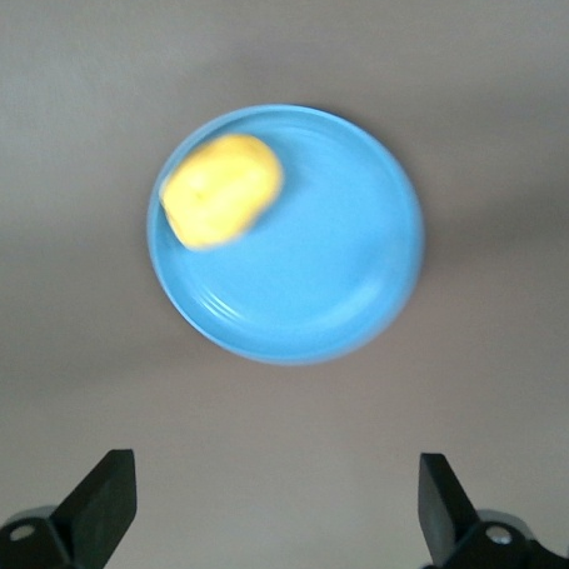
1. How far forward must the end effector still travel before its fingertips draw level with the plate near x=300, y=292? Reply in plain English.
Projected onto the approach axis, the distance from the fingertips to the plate near x=300, y=292 comes to 23.5cm.
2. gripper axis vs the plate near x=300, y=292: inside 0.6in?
No.
